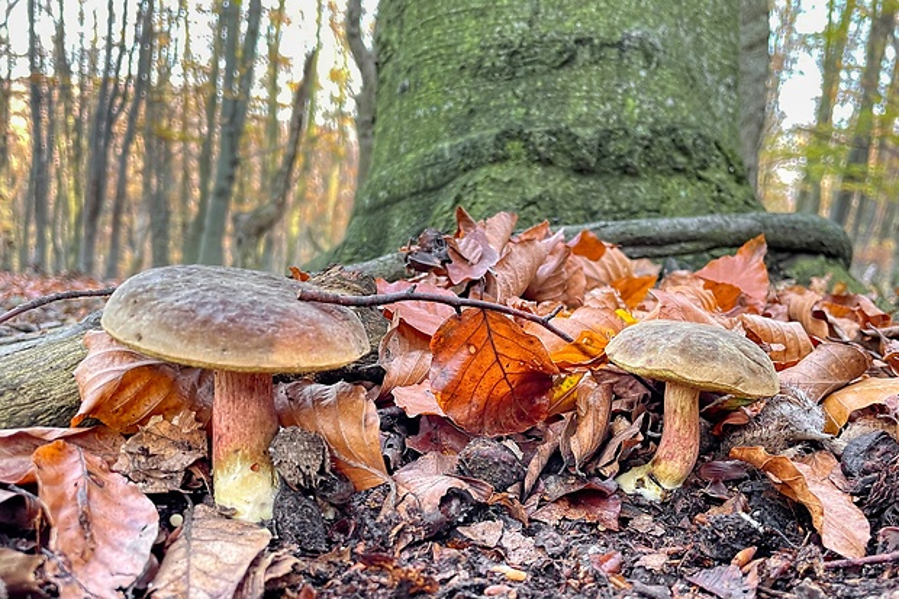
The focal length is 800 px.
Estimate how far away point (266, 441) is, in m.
0.27
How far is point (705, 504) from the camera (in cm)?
27.9
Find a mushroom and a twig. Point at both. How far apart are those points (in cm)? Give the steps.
Mushroom: pixel (238, 356), depth ≈ 23.0 cm
Twig: pixel (431, 296), depth ≈ 27.0 cm
Offset across the image ≈ 5.7 cm
Depth offset = 27.0 - 23.0 = 4.0 cm
Straight-line distance = sqrt(offset across the image^2 + depth offset^2) = sqrt(5.7^2 + 4.0^2) = 7.0 cm
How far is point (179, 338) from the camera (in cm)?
23.1
